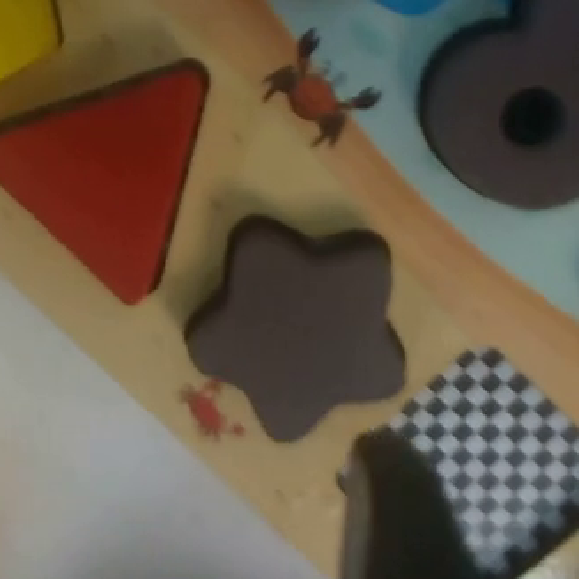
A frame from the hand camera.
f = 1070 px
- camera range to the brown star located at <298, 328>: 6.8 in
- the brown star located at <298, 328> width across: 1.4 in
